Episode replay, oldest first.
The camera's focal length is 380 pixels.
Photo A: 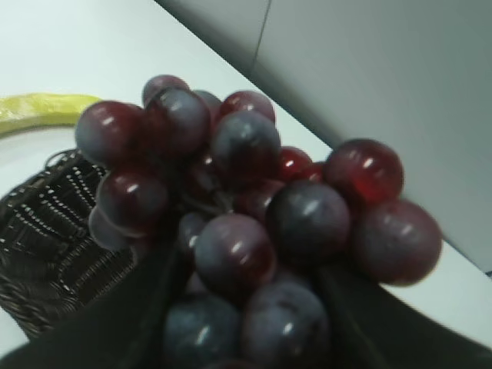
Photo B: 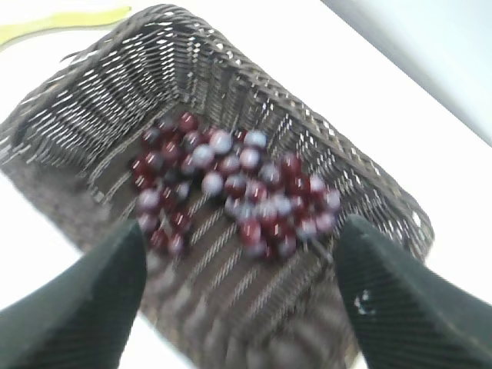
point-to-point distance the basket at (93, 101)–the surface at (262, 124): 6 inches
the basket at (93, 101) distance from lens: 13 inches
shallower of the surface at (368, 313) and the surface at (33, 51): the surface at (368, 313)
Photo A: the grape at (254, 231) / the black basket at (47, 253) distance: 12 inches
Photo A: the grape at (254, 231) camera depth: 3 inches
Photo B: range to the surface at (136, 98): 14 inches
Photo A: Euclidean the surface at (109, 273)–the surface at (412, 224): 12 inches
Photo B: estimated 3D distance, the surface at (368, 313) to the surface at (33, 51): 17 inches
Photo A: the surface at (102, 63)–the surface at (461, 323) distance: 20 inches
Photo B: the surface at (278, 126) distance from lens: 13 inches
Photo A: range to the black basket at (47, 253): 13 inches
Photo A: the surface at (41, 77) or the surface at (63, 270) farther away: the surface at (41, 77)
